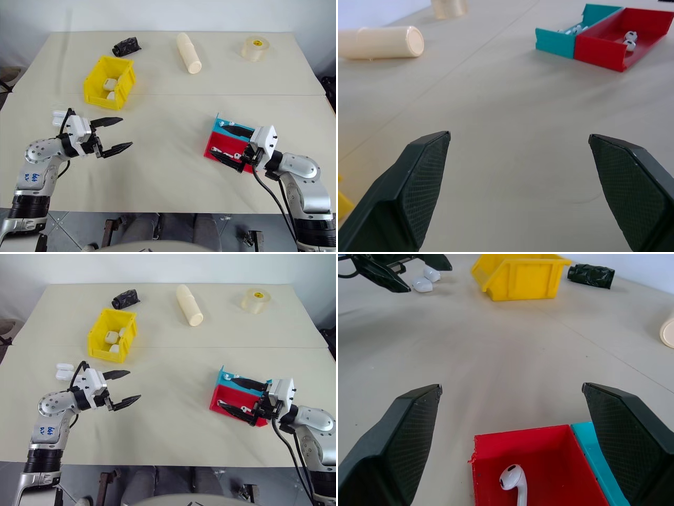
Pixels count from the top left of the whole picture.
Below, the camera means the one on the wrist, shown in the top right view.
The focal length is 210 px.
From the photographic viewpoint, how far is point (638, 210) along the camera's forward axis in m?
0.07

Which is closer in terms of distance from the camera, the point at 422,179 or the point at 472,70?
the point at 422,179

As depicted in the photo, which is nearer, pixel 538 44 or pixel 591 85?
pixel 591 85

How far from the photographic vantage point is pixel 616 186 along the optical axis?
7.7 centimetres

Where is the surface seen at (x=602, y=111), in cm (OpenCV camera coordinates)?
(10.4, -1.7, 22.1)

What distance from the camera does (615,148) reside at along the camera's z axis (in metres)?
0.08

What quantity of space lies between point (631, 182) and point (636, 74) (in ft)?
0.81

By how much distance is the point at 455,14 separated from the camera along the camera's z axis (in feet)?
2.09

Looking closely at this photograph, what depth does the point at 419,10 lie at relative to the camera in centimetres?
70.8

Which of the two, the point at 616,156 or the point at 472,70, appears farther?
the point at 472,70

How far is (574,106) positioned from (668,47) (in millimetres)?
203

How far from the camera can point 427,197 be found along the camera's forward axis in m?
0.07

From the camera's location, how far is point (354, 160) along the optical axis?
8.73 inches

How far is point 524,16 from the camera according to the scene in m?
0.54

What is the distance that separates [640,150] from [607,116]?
0.15 meters

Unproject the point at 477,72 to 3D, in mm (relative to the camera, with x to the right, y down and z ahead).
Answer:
(-45, -88, 337)

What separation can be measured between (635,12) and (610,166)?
40.0 centimetres
